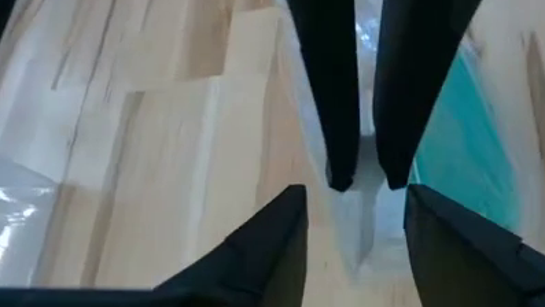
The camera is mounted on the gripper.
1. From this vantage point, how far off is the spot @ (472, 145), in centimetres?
About 23.2 cm.
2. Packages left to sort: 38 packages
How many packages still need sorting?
38 packages
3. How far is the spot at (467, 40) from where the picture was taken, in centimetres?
About 25.3 cm.
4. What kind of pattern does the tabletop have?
It has a light wood grain made up of joined strips in slightly different shades.
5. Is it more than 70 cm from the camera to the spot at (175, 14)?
No.
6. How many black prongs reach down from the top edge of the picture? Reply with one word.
Two
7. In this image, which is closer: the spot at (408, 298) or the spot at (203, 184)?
The spot at (408, 298).
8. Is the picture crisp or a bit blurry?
A bit blurry
